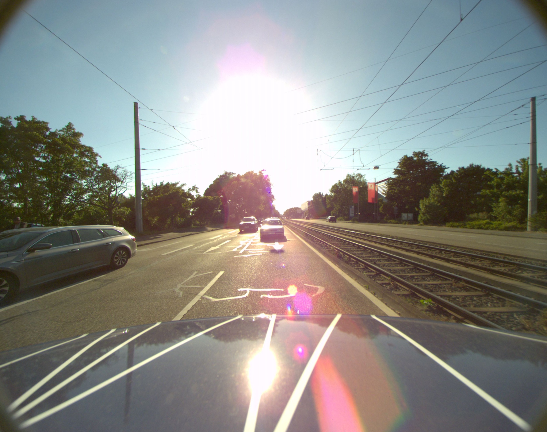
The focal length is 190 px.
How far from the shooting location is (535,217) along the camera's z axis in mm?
16129

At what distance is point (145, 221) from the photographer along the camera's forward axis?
952 inches

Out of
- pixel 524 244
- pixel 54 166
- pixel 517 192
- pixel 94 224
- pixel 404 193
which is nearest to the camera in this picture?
pixel 524 244

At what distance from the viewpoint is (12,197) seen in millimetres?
13606

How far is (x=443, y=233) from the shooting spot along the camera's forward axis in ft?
59.3

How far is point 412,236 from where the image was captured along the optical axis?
14.8m

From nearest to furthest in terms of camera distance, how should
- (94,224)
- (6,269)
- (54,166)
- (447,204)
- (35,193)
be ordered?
(6,269) < (35,193) < (54,166) < (94,224) < (447,204)

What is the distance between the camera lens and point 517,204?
21068mm

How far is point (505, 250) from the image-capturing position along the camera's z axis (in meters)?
8.96

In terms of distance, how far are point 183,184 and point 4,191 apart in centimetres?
3619

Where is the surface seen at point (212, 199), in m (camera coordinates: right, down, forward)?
(-10.02, -3.00, 31.06)

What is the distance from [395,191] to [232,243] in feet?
131

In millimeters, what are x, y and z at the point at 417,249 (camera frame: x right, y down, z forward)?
(7246, 1570, 9730)

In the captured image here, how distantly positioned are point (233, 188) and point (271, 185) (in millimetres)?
19493

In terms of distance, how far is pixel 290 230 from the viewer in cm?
2180

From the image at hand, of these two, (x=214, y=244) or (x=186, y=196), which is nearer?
(x=214, y=244)

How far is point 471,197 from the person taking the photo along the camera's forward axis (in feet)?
84.7

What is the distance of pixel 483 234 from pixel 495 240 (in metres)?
5.12

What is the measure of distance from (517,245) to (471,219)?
1534cm

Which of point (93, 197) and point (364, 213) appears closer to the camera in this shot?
point (93, 197)

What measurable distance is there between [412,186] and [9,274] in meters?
45.2

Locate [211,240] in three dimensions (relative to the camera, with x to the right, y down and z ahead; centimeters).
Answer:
(-470, 168, 1433)

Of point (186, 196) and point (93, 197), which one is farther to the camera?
point (186, 196)
